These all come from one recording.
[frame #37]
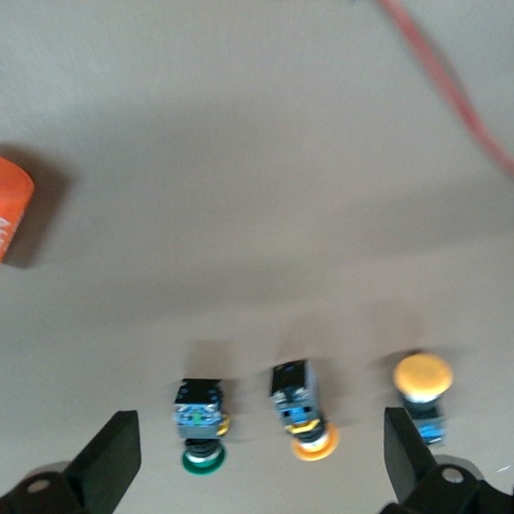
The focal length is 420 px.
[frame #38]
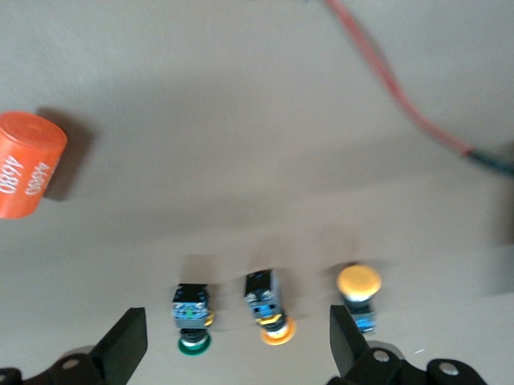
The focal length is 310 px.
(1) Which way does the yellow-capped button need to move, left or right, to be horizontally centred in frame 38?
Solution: left
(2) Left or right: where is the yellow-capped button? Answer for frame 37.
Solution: right
